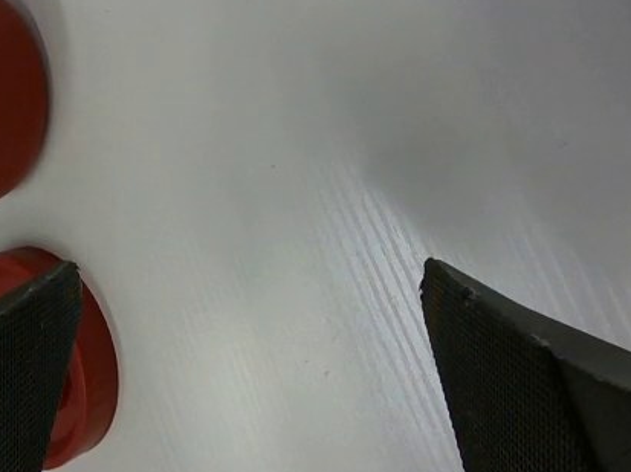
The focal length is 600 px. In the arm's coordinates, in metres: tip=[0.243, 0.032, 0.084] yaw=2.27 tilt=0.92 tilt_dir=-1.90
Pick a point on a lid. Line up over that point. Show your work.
Lid: at (86, 410)
Where the gripper would land: (368, 228)
Error right in the picture: about -0.135 m
Error up in the picture: about -0.098 m
Picture right, in the arm's axes = (cos(yaw), sin(yaw)) = (cos(2.27), sin(2.27)) = (-0.644, 0.765)
Picture up, in the arm's axes = (-sin(yaw), cos(yaw)) = (-0.765, -0.644)
Move = error right * picture right + error up * picture up = -0.135 * (-0.644, 0.765) + (-0.098) * (-0.765, -0.644) = (0.162, -0.040) m
Target = tip + move = (0.243, 0.032) + (0.162, -0.040) = (0.405, -0.008) m
Distance to move = sqrt(0.162^2 + (-0.040)^2) = 0.167 m
Lined up already (within 0.02 m)? 0.167 >= 0.02, so no
